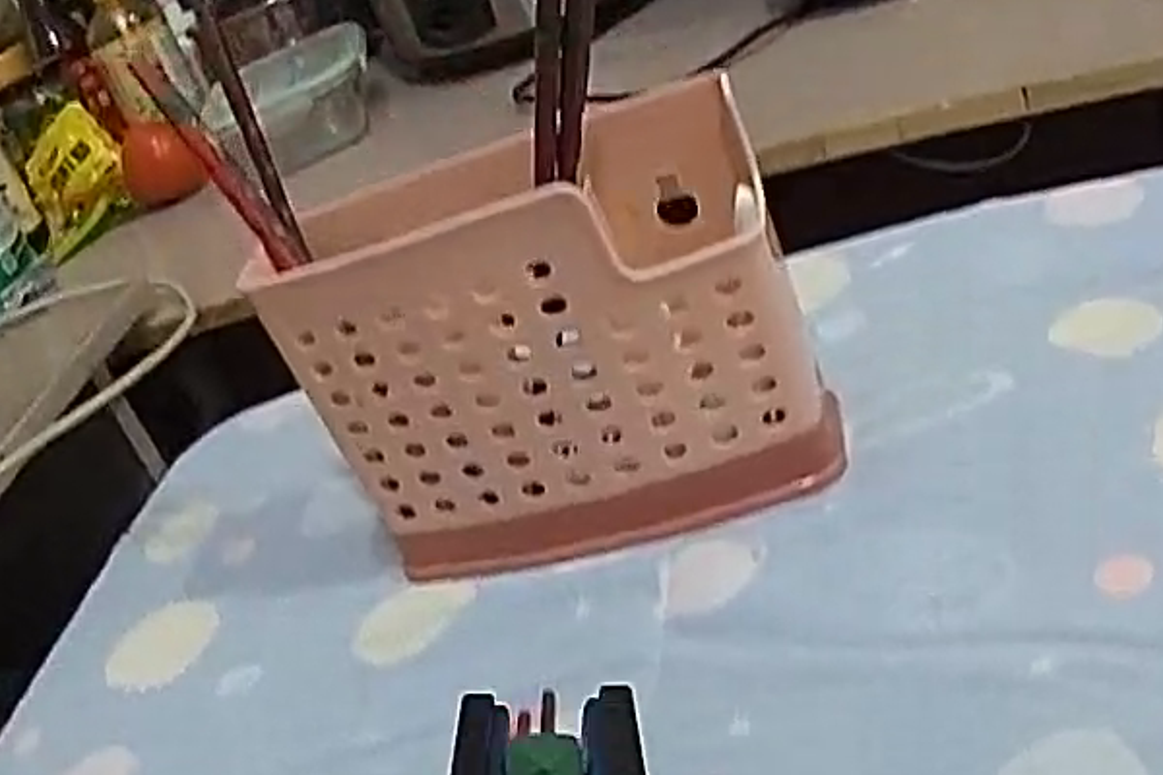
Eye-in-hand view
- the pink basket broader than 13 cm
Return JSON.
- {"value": true}
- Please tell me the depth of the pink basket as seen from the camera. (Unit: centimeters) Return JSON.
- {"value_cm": 42.0}
